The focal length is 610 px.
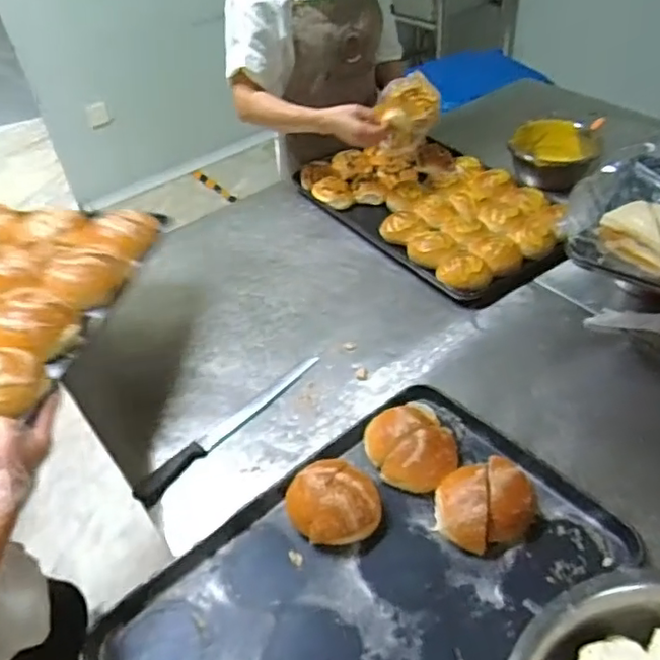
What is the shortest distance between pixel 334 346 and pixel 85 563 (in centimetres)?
113.8

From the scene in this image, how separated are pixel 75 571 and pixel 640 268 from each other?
162.3 cm

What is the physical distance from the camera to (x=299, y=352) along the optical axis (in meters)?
1.093

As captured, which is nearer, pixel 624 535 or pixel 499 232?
pixel 624 535

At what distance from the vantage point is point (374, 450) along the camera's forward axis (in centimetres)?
89.4

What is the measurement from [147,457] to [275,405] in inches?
8.46

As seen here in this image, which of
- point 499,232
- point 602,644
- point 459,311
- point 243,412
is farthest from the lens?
point 499,232

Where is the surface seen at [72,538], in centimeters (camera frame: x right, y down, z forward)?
(-72.6, 58.9, 173.6)

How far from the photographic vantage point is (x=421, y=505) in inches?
33.96

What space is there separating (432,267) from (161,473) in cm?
62.7

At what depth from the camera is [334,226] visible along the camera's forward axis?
1.356 m

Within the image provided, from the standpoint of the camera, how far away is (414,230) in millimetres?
1251

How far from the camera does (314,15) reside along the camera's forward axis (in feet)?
4.382

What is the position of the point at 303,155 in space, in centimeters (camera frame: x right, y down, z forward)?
(-6.8, -45.3, 157.4)

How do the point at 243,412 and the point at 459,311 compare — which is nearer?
the point at 243,412

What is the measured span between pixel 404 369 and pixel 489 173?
23.96 inches

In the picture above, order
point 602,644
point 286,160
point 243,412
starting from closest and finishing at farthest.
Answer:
1. point 602,644
2. point 243,412
3. point 286,160

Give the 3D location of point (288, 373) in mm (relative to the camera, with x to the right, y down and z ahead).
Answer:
(-72, 75, 1053)

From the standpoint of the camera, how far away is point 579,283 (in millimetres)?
1146

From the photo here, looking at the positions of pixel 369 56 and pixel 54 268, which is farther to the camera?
pixel 369 56

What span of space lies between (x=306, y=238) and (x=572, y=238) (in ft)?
1.916

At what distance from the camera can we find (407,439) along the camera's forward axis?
33.99 inches

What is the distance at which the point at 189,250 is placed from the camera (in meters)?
1.302
